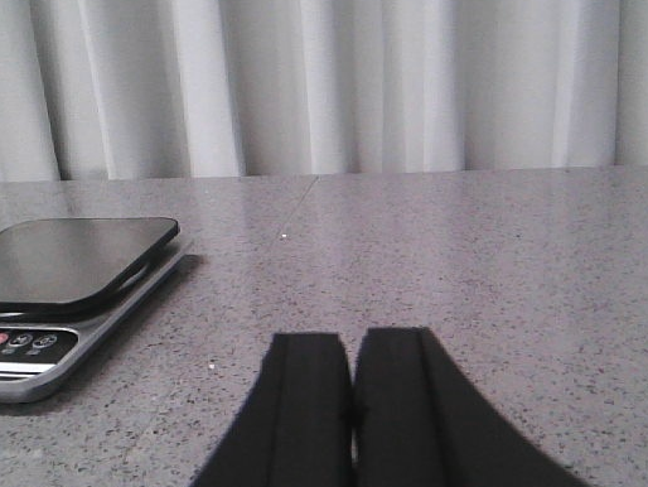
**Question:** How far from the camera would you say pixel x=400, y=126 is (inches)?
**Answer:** 28.0

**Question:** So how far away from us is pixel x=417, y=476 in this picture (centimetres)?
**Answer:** 7.4

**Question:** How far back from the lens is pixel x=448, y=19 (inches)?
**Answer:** 25.3

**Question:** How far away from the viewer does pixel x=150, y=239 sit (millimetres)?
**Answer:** 439

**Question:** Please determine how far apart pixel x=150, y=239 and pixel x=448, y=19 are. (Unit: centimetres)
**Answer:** 39.9

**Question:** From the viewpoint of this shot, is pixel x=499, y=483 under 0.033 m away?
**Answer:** no

